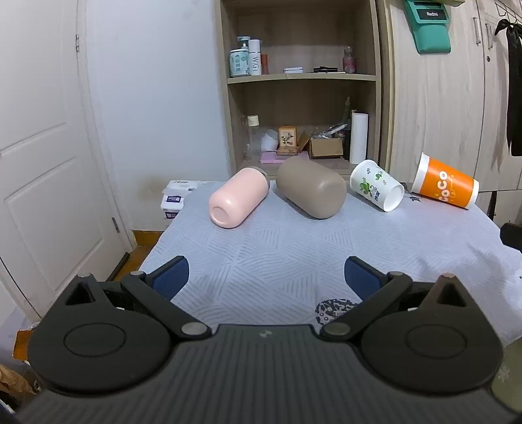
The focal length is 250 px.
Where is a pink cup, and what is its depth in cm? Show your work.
Position in the image: (237, 197)
Edges: (225, 182), (251, 212)
Apparent size = sqrt((251 - 225)**2 + (212 - 182)**2) = 40 px
True size ~ 6.1 cm
Depth = focal length * true size / apparent size = 250 * 6.1 / 40 = 38.1 cm
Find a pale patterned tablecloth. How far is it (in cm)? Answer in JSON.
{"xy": [277, 254], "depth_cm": 30.7}
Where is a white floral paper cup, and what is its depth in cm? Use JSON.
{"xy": [377, 184], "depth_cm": 36.9}
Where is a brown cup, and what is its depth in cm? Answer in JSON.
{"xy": [312, 186], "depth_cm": 34.6}
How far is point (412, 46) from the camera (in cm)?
50.1
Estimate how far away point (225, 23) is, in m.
0.623
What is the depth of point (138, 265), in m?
1.348
